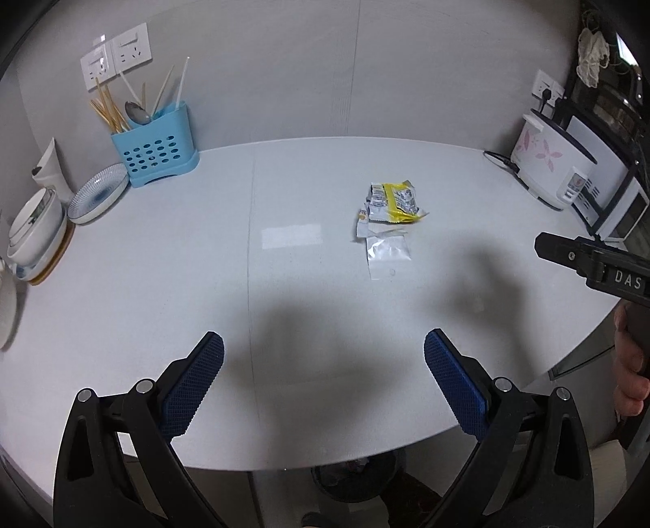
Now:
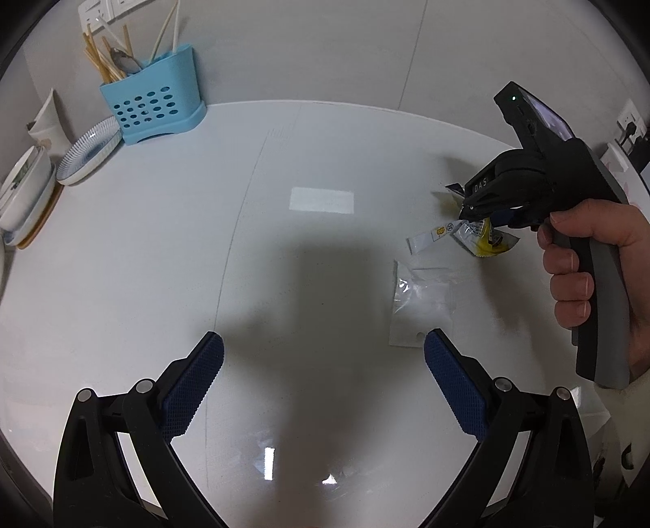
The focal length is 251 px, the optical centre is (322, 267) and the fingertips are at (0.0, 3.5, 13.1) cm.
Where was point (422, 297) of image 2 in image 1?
[386, 246]
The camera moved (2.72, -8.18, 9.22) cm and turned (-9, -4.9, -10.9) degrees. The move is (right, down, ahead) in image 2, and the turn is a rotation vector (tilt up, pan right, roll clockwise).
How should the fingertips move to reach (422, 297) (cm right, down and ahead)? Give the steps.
In image 1: (386, 246)
Lens distortion: small
Without the rotation = (386, 246) rotated by (9, 4.9, 10.9) degrees = (418, 220)
Parallax in y = 220 − 297 = -77 px
Pixels from centre = 220 − 267 = -47 px
Depth = (focal length × move down − pixels from centre × move ahead) ÷ parallax = (251 × (-8.18) − (-47) × 9.22) ÷ (-77) = (-2053.18 − (-433.34)) ÷ (-77) = -1619.84 ÷ (-77) = 21.0 cm
Right of the camera ≈ 8.9 cm
Down from the camera ≈ 2.6 cm
From the fingertips = (right, down, depth) − fingertips = (8.9, 2.6, 21.0) − (0.0, 3.5, 13.1) = (8.9, -0.9, 7.9) cm
Between the fingers? no
